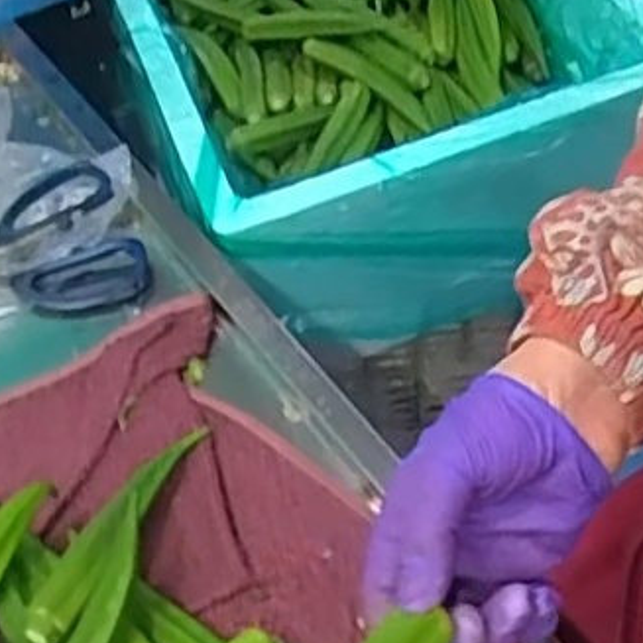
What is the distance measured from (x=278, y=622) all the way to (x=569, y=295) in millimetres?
218

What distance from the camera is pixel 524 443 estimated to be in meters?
0.380

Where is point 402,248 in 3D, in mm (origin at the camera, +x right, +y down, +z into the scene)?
(56, -50, 757)

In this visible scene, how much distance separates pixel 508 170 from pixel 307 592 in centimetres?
34.6

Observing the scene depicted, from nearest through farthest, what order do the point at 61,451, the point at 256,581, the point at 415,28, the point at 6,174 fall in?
the point at 256,581
the point at 61,451
the point at 6,174
the point at 415,28

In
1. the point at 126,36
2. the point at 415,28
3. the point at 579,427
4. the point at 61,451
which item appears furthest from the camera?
the point at 415,28

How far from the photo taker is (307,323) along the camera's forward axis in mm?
765

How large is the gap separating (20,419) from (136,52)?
33.7cm

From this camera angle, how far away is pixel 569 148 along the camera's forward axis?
747 mm

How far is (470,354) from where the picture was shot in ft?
3.185

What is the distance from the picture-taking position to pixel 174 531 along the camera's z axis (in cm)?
53.7

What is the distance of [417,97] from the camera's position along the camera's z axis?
2.880 feet

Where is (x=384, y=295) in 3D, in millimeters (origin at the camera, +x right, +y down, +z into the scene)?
(45, -18, 773)

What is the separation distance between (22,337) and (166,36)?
0.930 feet

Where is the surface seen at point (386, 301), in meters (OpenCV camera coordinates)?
(0.046, -0.014, 0.775)

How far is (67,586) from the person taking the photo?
485 millimetres

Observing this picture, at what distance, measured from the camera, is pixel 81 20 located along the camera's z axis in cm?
86.5

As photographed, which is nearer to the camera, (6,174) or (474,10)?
(6,174)

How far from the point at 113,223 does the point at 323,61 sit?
1.001 feet

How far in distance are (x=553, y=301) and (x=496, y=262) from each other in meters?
0.388

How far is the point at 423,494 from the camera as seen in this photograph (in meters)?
0.383

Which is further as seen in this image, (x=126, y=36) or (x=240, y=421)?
(x=126, y=36)

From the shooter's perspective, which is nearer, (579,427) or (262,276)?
(579,427)
